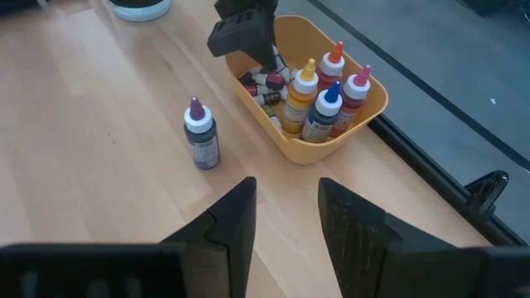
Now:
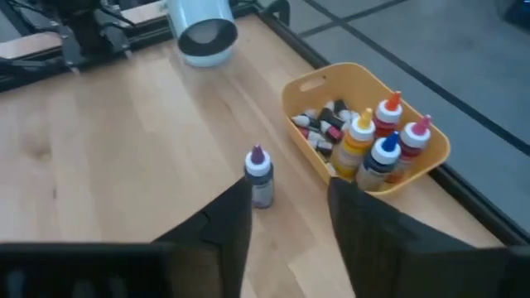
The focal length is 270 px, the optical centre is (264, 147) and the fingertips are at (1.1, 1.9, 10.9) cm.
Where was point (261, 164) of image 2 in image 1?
[201, 119]
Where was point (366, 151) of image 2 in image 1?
[310, 105]
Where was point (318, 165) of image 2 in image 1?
[265, 123]
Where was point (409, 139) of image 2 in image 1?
[351, 90]
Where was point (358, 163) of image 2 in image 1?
[303, 118]
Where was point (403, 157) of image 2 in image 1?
[345, 110]
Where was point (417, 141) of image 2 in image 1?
[358, 92]
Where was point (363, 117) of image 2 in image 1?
[306, 68]
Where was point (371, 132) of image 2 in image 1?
[315, 84]
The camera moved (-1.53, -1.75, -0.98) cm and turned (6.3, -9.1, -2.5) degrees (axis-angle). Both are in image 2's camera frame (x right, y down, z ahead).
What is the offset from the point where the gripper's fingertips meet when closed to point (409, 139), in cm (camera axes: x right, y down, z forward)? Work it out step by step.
In image 1: (351, 90)
Lens distortion: small
Corrected for the turn = (351, 90) rotated by (-6.3, 9.1, 2.5) degrees = (401, 123)
Disparity in y = 123 - 139 = -16 px
Pixels from centre = 123 - 147 = -24 px
Depth = (focal length * move down - pixels from centre * move ahead) / disparity = (270 * (-1.75) - (-24) * (-0.98)) / (-16) = (-472.5 - 23.52) / (-16) = -496.02 / (-16) = 31.0 cm
Right of the camera: about 16.8 cm
Down from the camera: about -1.0 cm
Offset = (right, down, depth) - fingertips = (16.8, -1.0, 31.0) - (1.1, 1.9, 10.9) = (15.7, -2.9, 20.1) cm
Between the fingers? no
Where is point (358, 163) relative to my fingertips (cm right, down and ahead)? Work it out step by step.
In image 1: (303, 118)
Lens distortion: small
Corrected for the turn = (303, 118) rotated by (-6.3, 9.1, 2.5) degrees = (349, 150)
Disparity in y = 150 - 163 = -13 px
Pixels from centre = 150 - 147 = 3 px
Depth = (focal length * move down - pixels from centre * move ahead) / disparity = (270 * (-1.75) - 3 * (-0.98)) / (-13) = (-472.5 - (-2.94)) / (-13) = -469.56 / (-13) = 36.1 cm
Right of the camera = (x - centre x) * depth / focal length = (358 - 264) * 36.1 / 270 = 12.6 cm
Down from the camera = (y - centre y) * depth / focal length = (163 - 147) * 36.1 / 270 = 2.1 cm
Offset = (right, down, depth) - fingertips = (12.6, 2.1, 36.1) - (1.1, 1.9, 10.9) = (11.5, 0.2, 25.2) cm
Between the fingers? no
